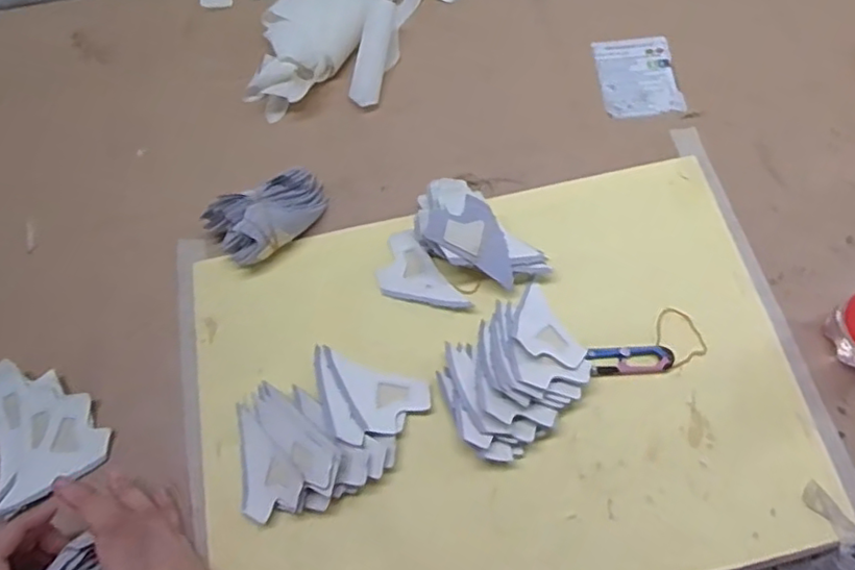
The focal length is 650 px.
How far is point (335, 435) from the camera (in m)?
0.462
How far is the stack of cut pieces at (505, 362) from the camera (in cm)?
49.9
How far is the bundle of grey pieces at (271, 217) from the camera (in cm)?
54.3
